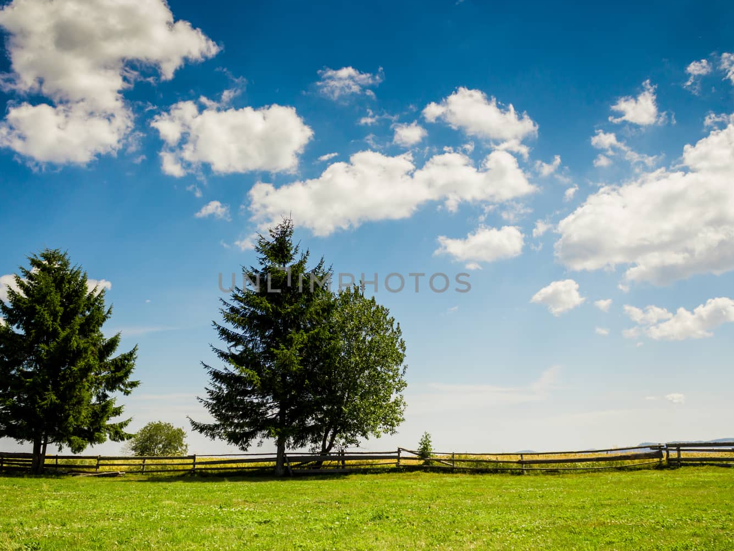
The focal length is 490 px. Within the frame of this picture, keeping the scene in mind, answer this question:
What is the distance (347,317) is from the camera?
35.6 m

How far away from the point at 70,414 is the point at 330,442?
17641 mm

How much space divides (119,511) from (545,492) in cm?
1673

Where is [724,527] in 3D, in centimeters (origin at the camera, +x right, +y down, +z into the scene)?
(914, 646, 1292)

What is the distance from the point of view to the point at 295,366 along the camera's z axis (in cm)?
3147

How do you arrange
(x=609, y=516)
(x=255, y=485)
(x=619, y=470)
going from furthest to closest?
(x=619, y=470)
(x=255, y=485)
(x=609, y=516)

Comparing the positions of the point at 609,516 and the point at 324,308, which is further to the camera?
the point at 324,308

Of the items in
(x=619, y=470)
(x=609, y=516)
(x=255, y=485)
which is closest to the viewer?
(x=609, y=516)

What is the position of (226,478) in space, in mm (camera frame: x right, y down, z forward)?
(-9016, 12995, 30540)

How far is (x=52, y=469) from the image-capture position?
33.3 m

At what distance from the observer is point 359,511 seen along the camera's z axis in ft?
52.4

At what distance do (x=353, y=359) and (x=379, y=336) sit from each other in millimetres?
3062

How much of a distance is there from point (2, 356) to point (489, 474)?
110 ft

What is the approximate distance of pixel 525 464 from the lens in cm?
3192

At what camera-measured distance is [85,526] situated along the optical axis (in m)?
13.1

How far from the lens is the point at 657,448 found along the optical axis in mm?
30680

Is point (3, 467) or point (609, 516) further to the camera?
point (3, 467)

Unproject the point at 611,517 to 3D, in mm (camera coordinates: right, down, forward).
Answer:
(7098, 7068, 14541)

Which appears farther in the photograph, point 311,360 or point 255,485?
point 311,360

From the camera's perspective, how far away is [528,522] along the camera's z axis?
552 inches

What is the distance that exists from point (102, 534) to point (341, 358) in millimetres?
22400

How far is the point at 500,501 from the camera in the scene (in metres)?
18.5

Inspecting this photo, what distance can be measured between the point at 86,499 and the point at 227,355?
49.9 ft
